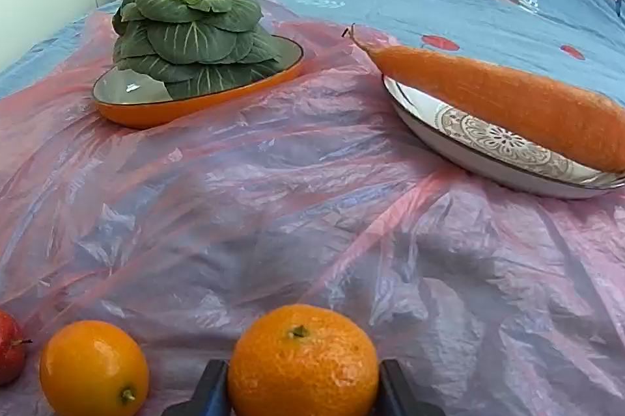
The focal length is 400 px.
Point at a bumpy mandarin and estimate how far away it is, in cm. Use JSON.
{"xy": [303, 377], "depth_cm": 9.9}
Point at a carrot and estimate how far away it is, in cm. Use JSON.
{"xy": [509, 103], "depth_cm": 20.5}
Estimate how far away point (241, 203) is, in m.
0.175
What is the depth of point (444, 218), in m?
0.163
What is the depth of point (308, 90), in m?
0.236
